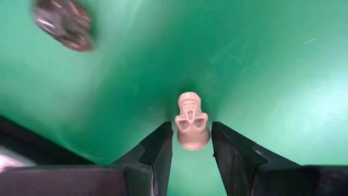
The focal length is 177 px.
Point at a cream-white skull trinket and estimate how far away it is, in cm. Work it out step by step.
Location: (191, 121)
Edges: (190, 91), (193, 150)
Size in pixels = sqrt((193 - 190)^2 + (150 - 91)^2) = 59 px
Actual size ≈ 3.5 cm
Depth = focal length * actual size / size in pixels = 177 * 3.5 / 59 = 10.5 cm
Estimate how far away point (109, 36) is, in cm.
8.8
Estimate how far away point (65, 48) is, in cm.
9.1
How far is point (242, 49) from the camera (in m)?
0.092
